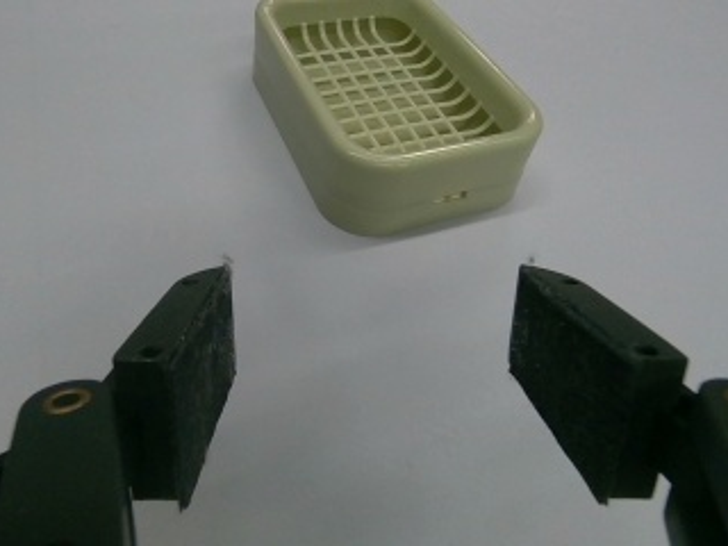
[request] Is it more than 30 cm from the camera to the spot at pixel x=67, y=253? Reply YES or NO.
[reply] NO
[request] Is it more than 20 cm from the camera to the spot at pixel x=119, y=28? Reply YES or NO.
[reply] YES
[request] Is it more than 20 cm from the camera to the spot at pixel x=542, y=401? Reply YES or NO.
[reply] NO
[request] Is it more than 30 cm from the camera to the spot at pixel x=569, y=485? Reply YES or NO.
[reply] NO
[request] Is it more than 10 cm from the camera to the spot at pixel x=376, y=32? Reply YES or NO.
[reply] YES
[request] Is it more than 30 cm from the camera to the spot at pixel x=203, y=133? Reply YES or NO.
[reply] NO
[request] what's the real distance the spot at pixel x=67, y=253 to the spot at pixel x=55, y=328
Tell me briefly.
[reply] Straight line: 2.9 cm.
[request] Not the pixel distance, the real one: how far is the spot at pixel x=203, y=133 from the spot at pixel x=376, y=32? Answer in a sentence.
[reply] That's roughly 10.1 cm.
